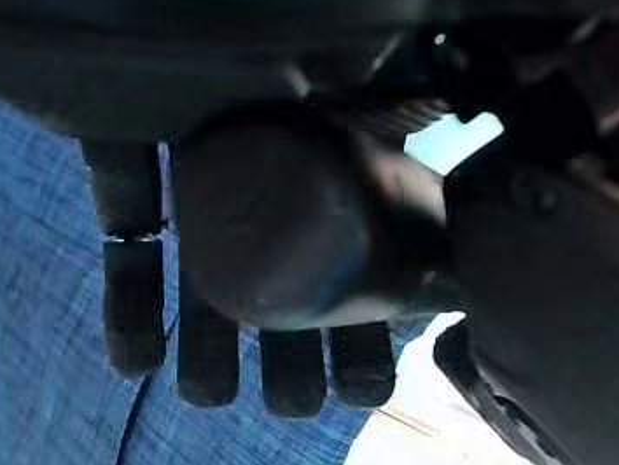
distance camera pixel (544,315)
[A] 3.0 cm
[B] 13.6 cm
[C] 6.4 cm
C

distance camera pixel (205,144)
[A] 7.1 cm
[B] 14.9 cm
A

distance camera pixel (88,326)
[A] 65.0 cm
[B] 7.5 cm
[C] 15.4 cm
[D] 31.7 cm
D

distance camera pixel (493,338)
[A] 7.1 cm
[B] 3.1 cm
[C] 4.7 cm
A

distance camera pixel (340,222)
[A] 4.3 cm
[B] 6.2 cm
B

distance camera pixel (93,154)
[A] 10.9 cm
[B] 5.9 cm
A

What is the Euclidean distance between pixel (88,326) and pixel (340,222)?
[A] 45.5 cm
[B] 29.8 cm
B

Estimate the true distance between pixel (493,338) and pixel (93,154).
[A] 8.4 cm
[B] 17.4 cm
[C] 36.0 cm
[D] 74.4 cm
A

